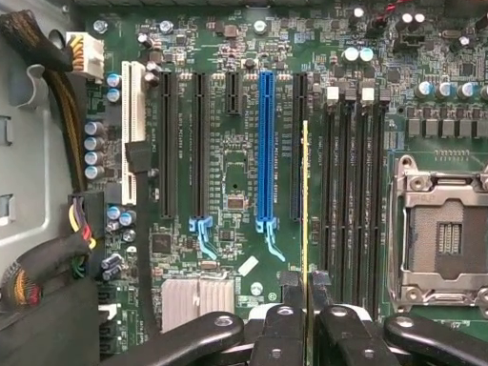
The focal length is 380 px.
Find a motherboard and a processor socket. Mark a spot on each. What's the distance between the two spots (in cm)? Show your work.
Motherboard: pixel (413, 101), depth: about 23.3 cm
Processor socket: pixel (449, 217), depth: about 23.4 cm
Gap across the image: about 7.6 cm
Depth gap = 23.4 - 23.3 = 0.1 cm
Total distance = sqrt(gap across the image^2 + depth gap^2) = sqrt(7.6^2 + 0.1^2) = 7.6 cm
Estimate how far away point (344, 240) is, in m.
0.235
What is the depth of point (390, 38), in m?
0.232
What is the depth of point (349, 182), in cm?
23.4
